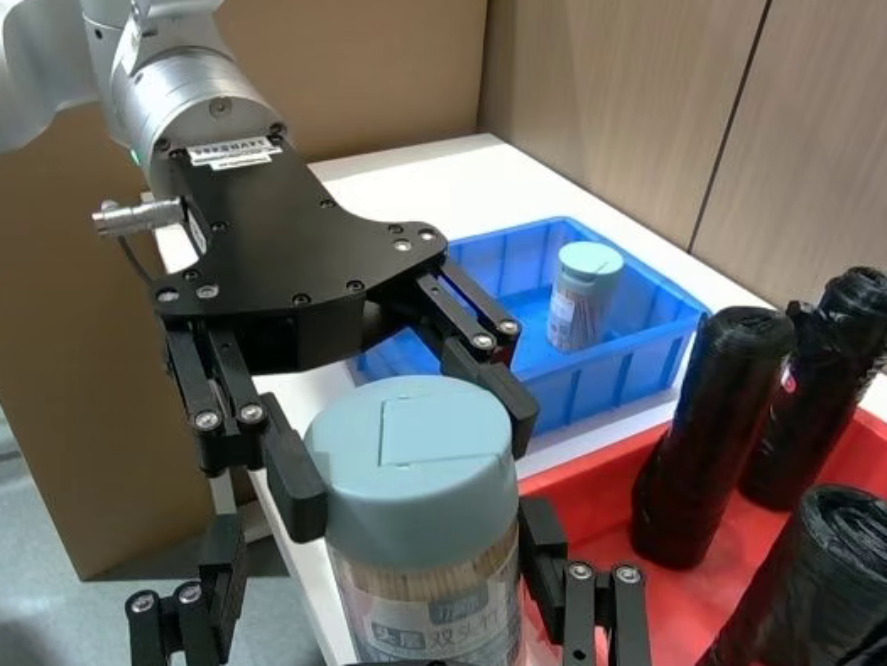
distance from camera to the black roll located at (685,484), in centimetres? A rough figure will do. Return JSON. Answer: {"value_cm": 35}
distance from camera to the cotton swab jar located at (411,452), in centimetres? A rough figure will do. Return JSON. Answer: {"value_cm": 15}
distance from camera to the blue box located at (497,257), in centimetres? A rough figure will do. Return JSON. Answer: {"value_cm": 59}
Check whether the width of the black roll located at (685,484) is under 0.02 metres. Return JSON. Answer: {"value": false}
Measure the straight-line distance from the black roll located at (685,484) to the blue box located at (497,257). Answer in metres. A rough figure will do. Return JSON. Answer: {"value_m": 0.28}
